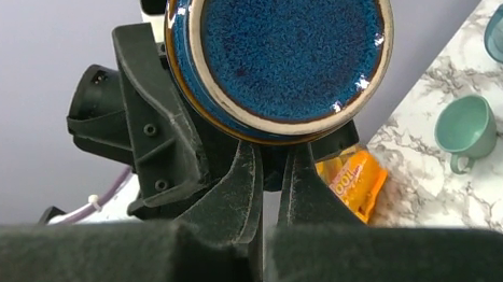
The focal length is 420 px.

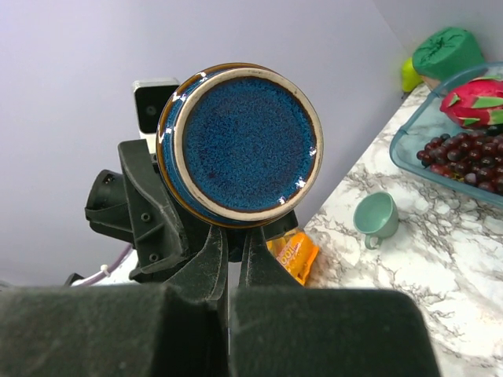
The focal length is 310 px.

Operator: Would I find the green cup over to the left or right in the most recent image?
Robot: right
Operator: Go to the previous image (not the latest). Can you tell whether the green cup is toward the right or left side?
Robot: right
